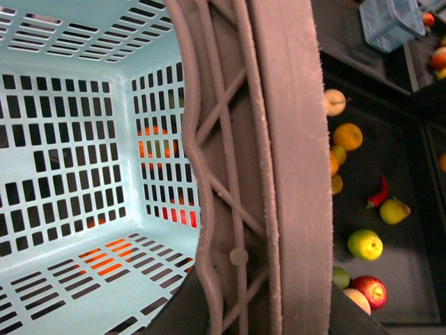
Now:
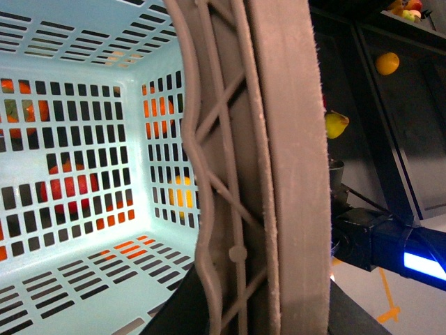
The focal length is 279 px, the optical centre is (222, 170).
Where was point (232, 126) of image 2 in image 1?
moved
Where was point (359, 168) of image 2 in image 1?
[412, 258]
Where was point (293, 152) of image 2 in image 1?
moved
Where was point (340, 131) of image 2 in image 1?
[399, 219]
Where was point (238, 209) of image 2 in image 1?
moved
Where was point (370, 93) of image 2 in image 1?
[431, 188]
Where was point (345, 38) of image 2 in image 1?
[413, 133]
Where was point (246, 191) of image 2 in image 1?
moved
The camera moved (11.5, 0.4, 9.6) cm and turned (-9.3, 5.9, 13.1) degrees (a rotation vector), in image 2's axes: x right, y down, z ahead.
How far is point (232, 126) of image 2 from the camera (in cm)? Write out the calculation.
In image 1: it moved, so can't triangulate
Estimated depth ~ 7.2 cm
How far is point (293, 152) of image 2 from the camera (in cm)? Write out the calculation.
In image 1: it moved, so can't triangulate
Estimated depth ~ 6.5 cm
